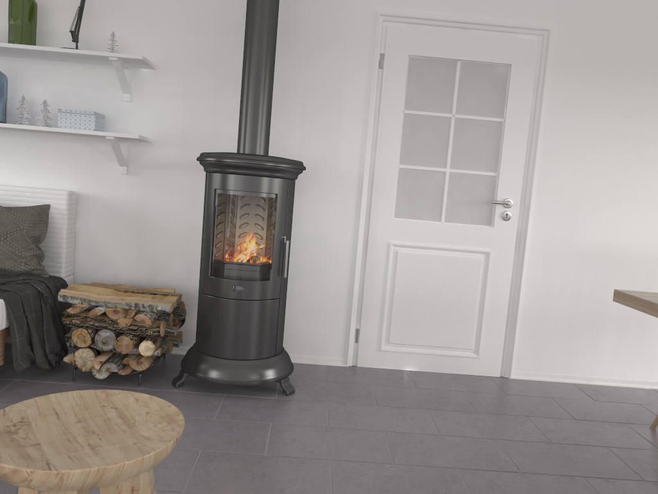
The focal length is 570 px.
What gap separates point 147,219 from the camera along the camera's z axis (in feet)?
10.9

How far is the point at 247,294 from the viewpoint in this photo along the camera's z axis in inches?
110

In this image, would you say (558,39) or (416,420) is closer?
(416,420)

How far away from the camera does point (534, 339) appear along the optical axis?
346cm

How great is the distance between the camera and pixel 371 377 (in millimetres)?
3261

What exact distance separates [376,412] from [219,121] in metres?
1.83

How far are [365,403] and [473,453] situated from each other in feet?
2.09

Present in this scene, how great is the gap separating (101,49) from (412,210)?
200cm

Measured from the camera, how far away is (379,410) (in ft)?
9.13

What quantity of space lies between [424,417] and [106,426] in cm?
177

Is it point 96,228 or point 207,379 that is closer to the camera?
point 207,379

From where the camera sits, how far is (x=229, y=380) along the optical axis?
9.05 feet

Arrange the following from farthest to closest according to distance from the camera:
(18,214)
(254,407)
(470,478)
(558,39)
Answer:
1. (558,39)
2. (18,214)
3. (254,407)
4. (470,478)

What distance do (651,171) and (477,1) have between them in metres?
1.43

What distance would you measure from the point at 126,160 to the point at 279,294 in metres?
1.23

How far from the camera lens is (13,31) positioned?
5.80m

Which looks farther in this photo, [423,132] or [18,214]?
[423,132]

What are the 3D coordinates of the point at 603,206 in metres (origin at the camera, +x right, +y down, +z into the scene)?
(1.63, -0.24, 3.38)

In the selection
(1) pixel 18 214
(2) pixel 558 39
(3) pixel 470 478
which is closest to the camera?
(3) pixel 470 478

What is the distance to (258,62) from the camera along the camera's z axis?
2.82 meters

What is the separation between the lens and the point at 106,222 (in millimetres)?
3324

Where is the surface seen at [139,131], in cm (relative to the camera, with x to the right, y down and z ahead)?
(-109, -66, 328)

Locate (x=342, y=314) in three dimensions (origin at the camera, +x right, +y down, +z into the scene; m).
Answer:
(0.08, 0.40, 3.41)
